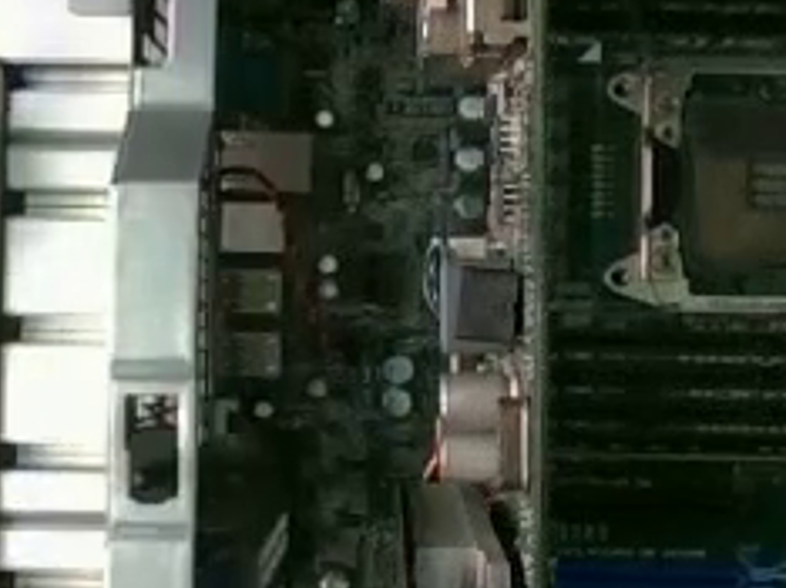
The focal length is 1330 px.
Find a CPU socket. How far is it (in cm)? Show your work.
Position in the image: (774, 186)
Edge pixels: (764, 65), (764, 307)
Span in pixels = 307 − 65 = 242 px
Actual span ≈ 7.2 cm
Distance from the camera = focal length × actual span / span in pixels = 1330 × 7.2 / 242 = 39.6 cm
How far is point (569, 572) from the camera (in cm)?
39.0
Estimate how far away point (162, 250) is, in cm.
24.6
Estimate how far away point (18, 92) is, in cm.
41.5
